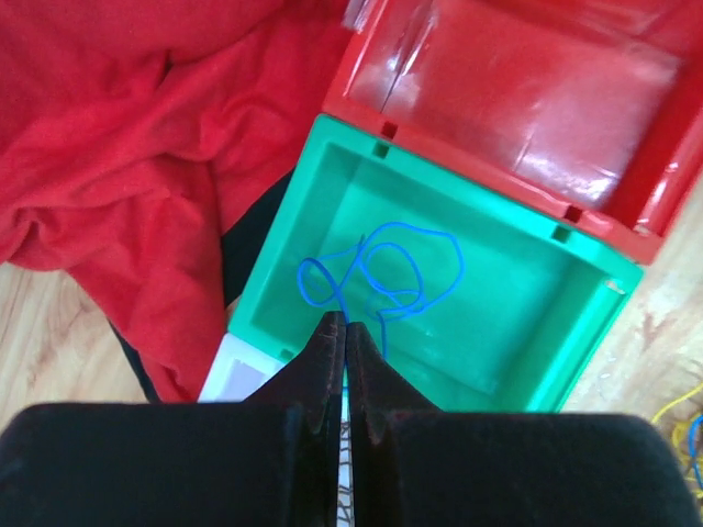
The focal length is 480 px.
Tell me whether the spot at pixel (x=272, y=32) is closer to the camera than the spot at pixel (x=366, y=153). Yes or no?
No.
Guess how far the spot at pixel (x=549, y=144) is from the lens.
0.274 metres.
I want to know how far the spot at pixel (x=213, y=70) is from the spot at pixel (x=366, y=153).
0.109 metres.
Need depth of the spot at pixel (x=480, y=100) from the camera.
0.279 metres.
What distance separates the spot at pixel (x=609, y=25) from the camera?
0.258 metres.
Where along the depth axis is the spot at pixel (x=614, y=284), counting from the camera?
0.235 metres.
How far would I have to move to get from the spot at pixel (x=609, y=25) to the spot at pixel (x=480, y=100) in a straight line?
0.076 metres.
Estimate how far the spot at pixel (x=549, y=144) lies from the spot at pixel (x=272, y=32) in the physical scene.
0.173 metres.
